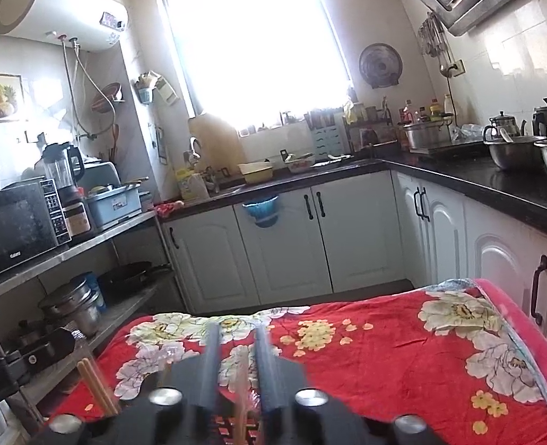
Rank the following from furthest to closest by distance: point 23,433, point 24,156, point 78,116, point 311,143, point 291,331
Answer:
point 311,143 → point 78,116 → point 24,156 → point 23,433 → point 291,331

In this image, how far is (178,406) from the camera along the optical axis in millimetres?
67

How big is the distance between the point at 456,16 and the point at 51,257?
6.264 feet

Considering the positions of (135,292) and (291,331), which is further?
(135,292)

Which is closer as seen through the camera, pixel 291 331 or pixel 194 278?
pixel 291 331

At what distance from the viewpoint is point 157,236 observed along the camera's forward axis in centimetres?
171.6

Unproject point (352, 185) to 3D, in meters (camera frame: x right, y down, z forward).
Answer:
(0.387, -0.185, 1.557)

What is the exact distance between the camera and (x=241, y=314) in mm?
1805

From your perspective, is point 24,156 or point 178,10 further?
point 178,10

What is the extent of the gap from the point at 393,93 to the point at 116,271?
1.983 meters

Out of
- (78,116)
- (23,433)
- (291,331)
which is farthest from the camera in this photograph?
(78,116)

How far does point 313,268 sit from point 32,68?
1.940m

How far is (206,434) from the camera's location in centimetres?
6.3

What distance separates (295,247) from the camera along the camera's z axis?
5.463ft

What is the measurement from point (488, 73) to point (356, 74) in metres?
0.942

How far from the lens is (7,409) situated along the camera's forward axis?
61.6 centimetres

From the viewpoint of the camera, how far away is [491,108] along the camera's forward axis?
123.1 centimetres

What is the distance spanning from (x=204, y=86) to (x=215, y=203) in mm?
1042

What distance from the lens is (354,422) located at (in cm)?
6.3

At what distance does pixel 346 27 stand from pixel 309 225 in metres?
1.388

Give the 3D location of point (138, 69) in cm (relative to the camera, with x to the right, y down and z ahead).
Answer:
(-90.8, -110.1, 197.7)

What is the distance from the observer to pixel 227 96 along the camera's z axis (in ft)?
7.133

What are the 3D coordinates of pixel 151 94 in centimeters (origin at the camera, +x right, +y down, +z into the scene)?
(-82.0, -90.9, 203.6)
